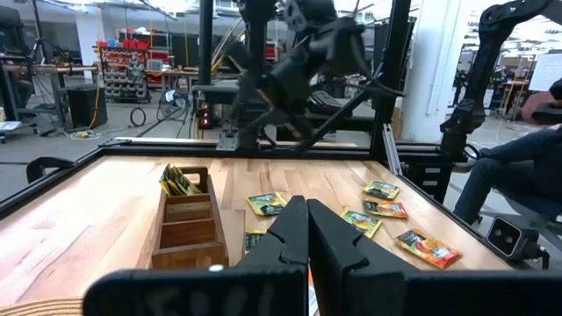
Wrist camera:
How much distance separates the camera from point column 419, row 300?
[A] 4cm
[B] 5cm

A

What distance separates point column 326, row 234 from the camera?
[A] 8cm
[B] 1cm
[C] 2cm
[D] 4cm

A

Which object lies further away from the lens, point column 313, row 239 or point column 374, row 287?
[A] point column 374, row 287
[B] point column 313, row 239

B

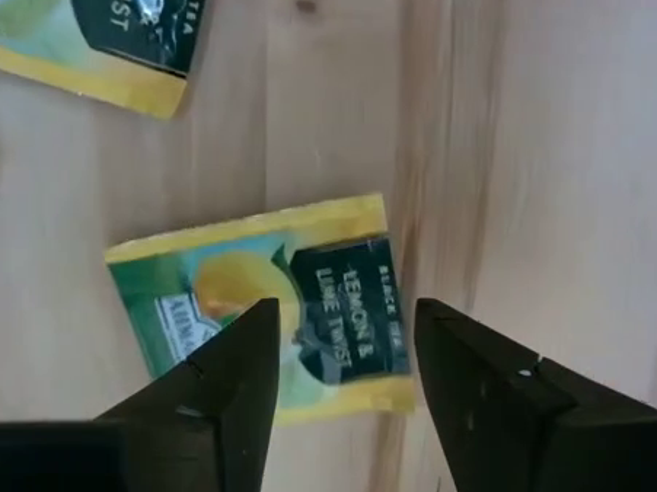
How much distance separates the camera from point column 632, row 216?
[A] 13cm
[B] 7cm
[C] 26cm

A

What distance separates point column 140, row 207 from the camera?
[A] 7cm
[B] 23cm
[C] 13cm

C

